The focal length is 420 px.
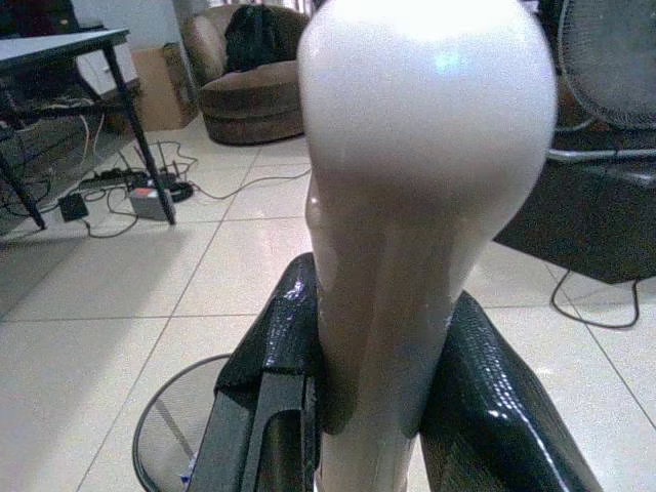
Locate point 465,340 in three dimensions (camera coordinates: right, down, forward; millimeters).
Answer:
(21, 15, 65)

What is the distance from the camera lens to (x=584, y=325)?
933mm

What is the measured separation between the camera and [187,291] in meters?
1.164

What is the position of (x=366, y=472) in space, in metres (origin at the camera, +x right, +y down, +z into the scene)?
(0.007, 0.044, 0.082)

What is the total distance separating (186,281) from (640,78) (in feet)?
4.004

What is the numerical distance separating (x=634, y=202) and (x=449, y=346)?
1.086 metres

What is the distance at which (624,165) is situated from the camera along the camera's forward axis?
949mm

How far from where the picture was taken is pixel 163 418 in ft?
1.937

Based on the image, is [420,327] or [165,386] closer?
[420,327]

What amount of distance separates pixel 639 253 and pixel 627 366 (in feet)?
0.986

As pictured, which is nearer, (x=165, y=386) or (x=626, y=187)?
(x=165, y=386)

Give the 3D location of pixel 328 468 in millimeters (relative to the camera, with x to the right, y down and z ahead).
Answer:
(0, 46, 86)

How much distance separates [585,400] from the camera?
2.604 feet

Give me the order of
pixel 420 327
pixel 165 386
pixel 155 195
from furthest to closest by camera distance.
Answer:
1. pixel 155 195
2. pixel 165 386
3. pixel 420 327

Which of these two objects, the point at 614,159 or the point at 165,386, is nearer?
the point at 165,386

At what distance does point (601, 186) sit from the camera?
37.50 inches

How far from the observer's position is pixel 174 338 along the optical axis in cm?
101.5

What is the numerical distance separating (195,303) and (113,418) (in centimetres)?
34.0

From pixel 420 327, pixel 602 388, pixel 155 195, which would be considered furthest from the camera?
pixel 155 195

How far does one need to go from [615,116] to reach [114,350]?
130.3 cm

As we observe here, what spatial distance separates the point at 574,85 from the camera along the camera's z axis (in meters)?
0.919

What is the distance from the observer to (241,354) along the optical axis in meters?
0.071

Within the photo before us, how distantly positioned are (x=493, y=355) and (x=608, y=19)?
3.555 feet
